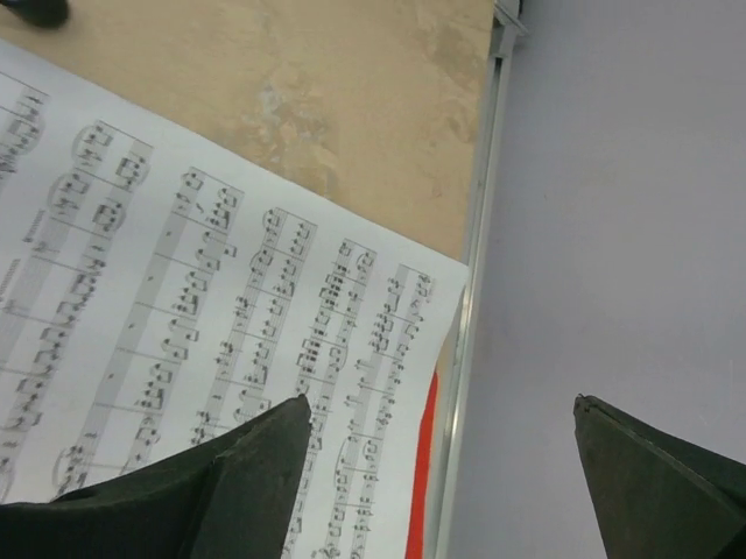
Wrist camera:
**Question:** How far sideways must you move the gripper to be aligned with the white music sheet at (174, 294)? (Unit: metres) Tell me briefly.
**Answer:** 0.125 meters left, roughly.

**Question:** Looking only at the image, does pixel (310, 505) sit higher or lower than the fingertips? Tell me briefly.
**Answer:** Pixel (310, 505) is lower in the image.

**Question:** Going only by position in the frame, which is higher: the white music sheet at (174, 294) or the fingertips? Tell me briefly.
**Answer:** The white music sheet at (174, 294) is higher in the frame.

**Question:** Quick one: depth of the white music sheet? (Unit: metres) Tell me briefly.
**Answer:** Estimated at 0.235 meters.

